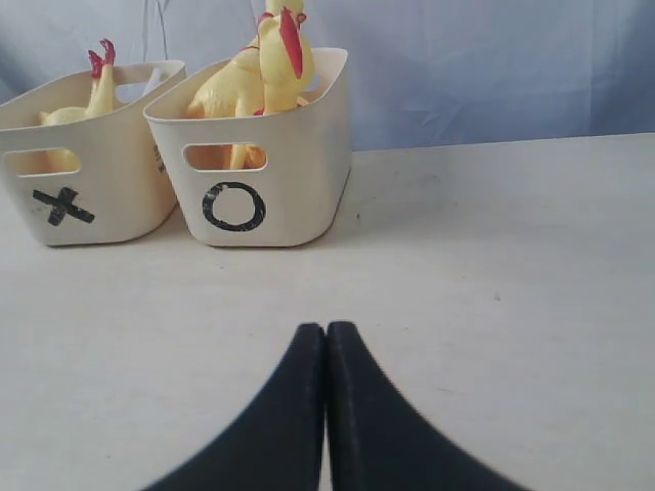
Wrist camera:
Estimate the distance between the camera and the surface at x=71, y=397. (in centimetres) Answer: 37.5 centimetres
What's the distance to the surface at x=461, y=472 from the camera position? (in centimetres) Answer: 6.2 centimetres
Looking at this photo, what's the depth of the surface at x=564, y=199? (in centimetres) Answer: 52.8 centimetres
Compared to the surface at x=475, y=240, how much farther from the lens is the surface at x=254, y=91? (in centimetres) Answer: 7.3 centimetres
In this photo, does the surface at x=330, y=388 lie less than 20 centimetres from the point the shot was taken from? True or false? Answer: true
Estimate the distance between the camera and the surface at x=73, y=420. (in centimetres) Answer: 35.6 centimetres
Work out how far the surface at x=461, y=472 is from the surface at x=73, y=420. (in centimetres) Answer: 36.8 centimetres
